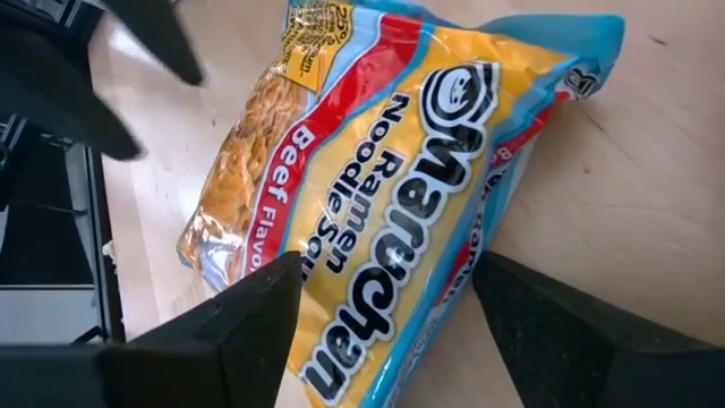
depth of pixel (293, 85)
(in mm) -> It's 128 millimetres away.
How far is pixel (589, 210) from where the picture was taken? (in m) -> About 0.10 metres from the camera.
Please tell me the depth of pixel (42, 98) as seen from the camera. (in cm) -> Depth: 12 centimetres.
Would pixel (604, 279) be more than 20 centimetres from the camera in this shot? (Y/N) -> N
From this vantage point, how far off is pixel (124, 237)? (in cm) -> Pixel (124, 237) sits about 27 centimetres away.
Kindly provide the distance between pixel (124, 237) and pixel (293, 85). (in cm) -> Straight line: 22 centimetres.
